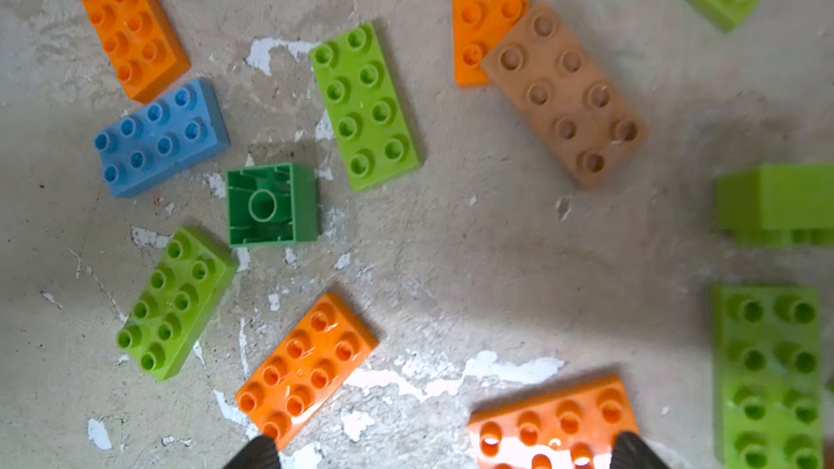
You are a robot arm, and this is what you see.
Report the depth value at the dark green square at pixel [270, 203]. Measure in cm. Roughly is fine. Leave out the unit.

19

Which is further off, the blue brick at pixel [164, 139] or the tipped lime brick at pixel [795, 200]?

blue brick

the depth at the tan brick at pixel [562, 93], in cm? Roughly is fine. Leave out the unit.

16

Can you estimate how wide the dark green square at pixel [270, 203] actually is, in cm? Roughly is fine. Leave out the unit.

4

